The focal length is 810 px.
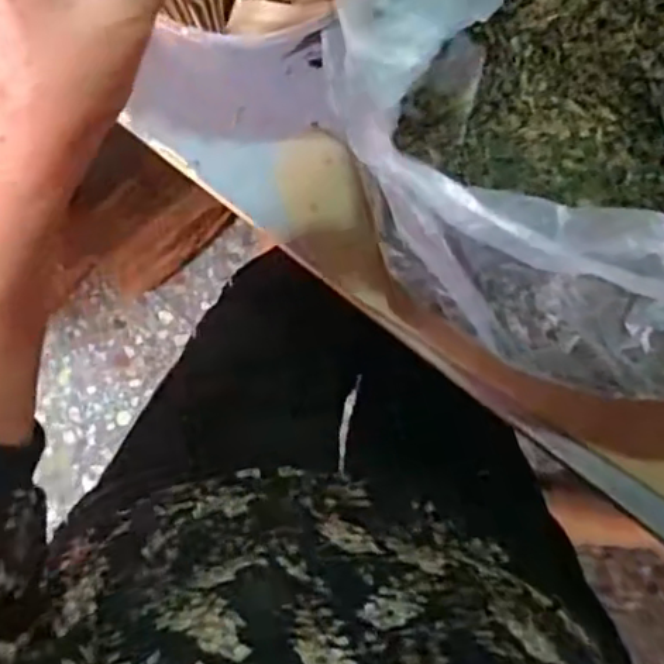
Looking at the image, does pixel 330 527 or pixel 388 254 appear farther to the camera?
pixel 388 254

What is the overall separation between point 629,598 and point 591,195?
2.503 ft

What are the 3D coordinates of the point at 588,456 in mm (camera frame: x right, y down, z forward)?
(130, 60, 484)

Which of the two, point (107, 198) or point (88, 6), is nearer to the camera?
point (88, 6)

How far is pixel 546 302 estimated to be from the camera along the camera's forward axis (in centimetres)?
42.9

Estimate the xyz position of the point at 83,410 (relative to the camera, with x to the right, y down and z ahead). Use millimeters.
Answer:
(-298, 93, 959)

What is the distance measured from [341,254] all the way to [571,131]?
0.136 meters

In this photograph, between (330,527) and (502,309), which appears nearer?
(330,527)

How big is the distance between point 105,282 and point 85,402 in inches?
5.80

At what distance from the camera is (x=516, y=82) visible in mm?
435

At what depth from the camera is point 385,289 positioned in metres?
0.476

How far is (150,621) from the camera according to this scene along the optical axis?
10.40 inches

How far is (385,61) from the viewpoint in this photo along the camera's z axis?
38.2cm

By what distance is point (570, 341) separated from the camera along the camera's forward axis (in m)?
0.433

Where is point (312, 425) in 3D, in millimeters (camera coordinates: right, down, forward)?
(-18, 61, 597)

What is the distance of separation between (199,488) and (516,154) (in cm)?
23.7

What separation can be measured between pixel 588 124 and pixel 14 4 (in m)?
0.303

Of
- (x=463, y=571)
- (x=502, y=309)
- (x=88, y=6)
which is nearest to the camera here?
(x=88, y=6)

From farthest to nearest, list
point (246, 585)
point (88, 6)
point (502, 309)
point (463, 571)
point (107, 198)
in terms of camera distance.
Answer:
1. point (107, 198)
2. point (502, 309)
3. point (463, 571)
4. point (246, 585)
5. point (88, 6)

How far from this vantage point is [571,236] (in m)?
0.382

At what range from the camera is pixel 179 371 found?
0.557 m

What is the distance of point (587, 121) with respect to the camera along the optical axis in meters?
0.426

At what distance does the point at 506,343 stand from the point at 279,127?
0.180 m
